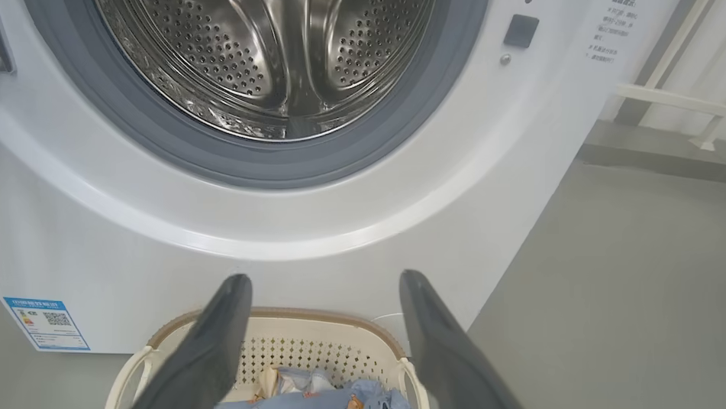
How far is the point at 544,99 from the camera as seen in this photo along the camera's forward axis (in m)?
0.310

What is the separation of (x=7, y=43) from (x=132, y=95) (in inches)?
3.38

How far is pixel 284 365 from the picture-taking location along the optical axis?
456 mm

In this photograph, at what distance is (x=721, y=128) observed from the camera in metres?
1.341

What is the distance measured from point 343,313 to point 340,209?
144 mm

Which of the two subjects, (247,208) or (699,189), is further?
(699,189)

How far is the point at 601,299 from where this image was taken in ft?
2.342

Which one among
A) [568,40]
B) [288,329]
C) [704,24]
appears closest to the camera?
[568,40]

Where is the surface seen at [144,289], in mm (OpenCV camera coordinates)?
(-234, 91, 376)

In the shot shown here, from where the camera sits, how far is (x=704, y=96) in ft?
4.194

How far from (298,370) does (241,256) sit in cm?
18.0

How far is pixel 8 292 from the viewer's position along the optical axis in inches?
13.89

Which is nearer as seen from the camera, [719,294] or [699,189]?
[719,294]

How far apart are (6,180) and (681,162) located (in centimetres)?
166.3

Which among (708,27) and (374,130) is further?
(708,27)

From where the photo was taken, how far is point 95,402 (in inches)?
16.27

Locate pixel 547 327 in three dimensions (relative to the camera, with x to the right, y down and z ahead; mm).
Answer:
(310, 208, 635)

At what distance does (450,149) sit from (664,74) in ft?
4.299

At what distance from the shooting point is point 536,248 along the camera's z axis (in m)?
0.806

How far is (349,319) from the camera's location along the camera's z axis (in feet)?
1.399

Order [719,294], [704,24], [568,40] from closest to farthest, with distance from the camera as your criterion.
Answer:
[568,40]
[719,294]
[704,24]

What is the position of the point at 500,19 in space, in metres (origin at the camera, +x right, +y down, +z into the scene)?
(0.102, -0.137, 0.283)

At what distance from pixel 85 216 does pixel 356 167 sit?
0.248 m
